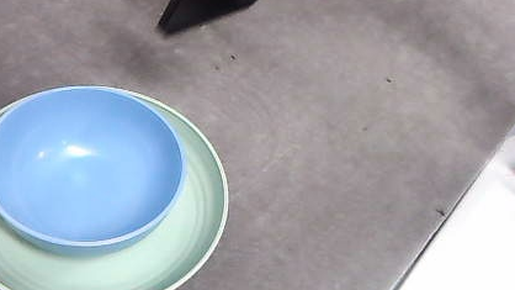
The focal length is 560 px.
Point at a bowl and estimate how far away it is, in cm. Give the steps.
Location: (80, 164)
Edges: (17, 232), (145, 104)
Size in pixels = sqrt((145 - 17)**2 + (232 - 104)**2) = 181 px
Physical size ~ 13.4 cm
Distance from the camera = focal length * physical size / size in pixels = 560 * 13.4 / 181 = 41.5 cm
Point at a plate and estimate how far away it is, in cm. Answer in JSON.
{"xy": [168, 263], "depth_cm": 41.6}
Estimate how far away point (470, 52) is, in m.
0.64
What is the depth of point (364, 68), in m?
0.59
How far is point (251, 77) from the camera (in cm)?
54.5
